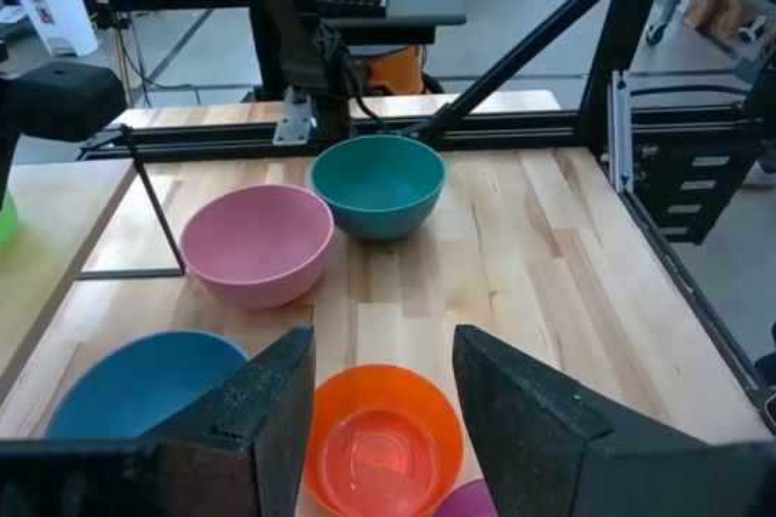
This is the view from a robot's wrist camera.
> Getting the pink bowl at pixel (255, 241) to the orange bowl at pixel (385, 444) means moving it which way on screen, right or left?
Right.
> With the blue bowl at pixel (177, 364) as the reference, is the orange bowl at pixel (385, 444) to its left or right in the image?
Right.
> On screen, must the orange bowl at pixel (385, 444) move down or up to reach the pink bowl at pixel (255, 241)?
Up.
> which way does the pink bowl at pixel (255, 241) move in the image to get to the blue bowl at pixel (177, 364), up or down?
Down.
